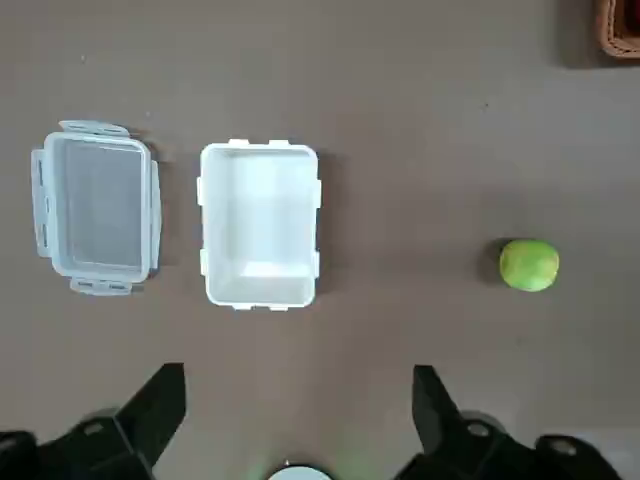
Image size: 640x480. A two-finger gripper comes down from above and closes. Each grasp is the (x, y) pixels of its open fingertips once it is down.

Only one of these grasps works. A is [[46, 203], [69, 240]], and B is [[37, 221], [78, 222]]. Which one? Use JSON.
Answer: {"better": "B", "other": "too_narrow"}

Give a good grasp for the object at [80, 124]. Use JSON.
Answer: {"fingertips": [[39, 213], [76, 212]]}

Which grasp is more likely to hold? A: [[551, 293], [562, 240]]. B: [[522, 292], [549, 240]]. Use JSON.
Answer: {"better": "B", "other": "slips"}

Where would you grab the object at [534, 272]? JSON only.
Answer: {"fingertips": [[528, 293], [534, 236]]}

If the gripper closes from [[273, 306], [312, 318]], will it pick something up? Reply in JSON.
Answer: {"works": false, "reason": "finger_hits_object"}

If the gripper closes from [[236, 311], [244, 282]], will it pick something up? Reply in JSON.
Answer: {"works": true}

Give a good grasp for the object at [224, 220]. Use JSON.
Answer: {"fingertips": [[298, 239], [328, 237]]}

